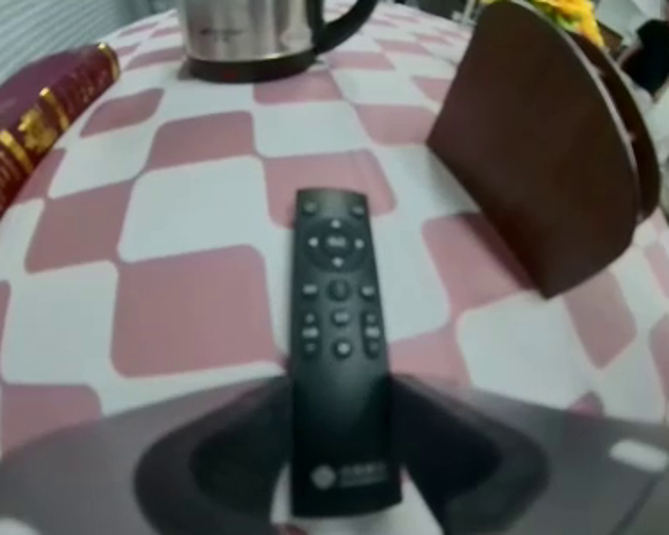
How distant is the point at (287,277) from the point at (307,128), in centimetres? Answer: 13.0 centimetres
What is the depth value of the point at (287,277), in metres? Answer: 0.138 metres
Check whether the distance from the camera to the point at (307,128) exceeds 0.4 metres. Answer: No
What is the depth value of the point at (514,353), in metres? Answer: 0.129 metres
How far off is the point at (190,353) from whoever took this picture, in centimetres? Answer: 11.5 centimetres
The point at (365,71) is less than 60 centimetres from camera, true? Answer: Yes
